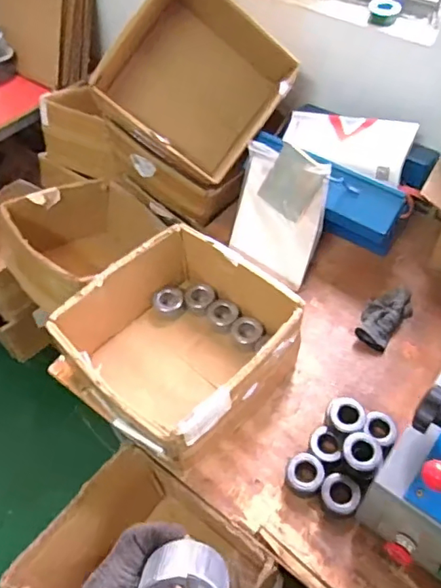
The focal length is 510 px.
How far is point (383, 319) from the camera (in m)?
1.01
